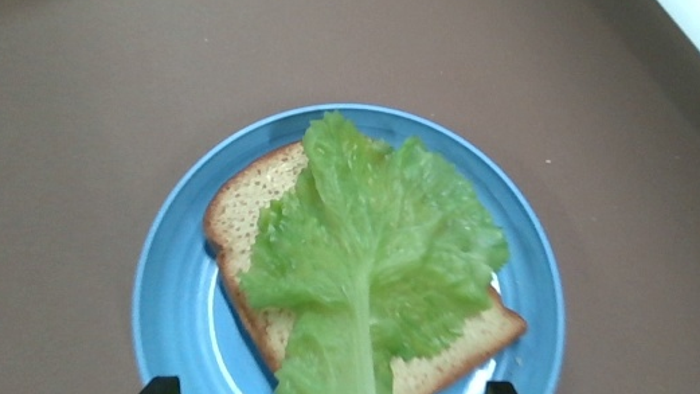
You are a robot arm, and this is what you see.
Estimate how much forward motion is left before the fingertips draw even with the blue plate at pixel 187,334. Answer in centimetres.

6.8 centimetres

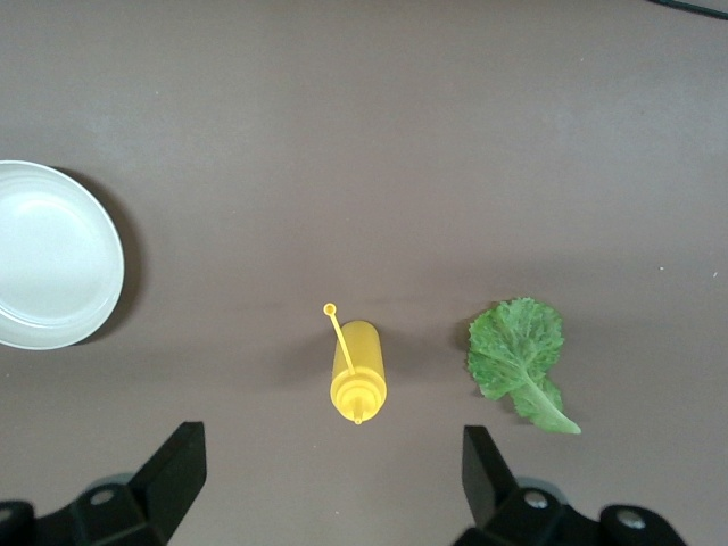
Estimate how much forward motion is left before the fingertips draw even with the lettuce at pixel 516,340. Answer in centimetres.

32.3 centimetres

